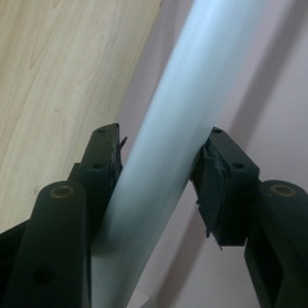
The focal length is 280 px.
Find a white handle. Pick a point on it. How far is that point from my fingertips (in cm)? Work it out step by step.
Where the fingertips would meet: pixel (150, 142), depth ≈ 10.8 cm
White handle: pixel (175, 128), depth ≈ 8.4 cm
Forward = object depth - fingertip depth = 8.4 - 10.8 = -2.4 cm
Right of the fingertips ≈ 0.6 cm
Down from the fingertips ≈ -0.3 cm
Total distance = √(forward² + right² + down²) = √((-2.4)² + 0.6² + (-0.3)²) = 2.5 cm
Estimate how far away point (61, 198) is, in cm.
7.3
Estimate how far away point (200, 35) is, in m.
0.081
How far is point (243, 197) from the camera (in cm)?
8.1
